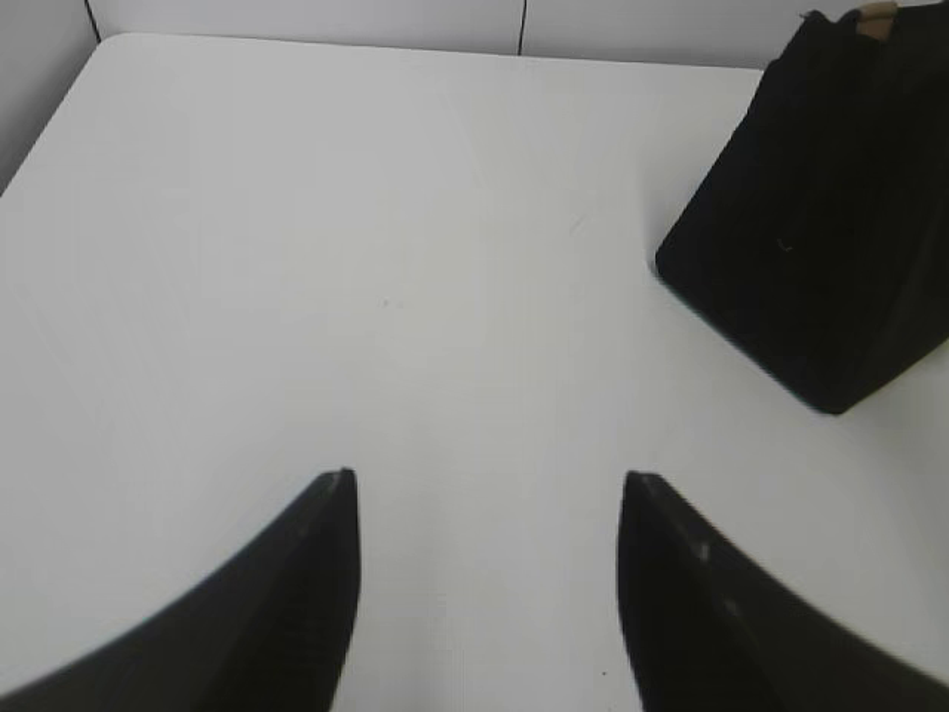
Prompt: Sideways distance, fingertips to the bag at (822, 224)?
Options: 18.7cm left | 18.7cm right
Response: 18.7cm right

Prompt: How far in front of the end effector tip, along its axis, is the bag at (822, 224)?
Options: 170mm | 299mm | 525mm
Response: 299mm

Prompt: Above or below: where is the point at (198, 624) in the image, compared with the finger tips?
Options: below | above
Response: below

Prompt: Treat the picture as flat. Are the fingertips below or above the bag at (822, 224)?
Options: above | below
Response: below

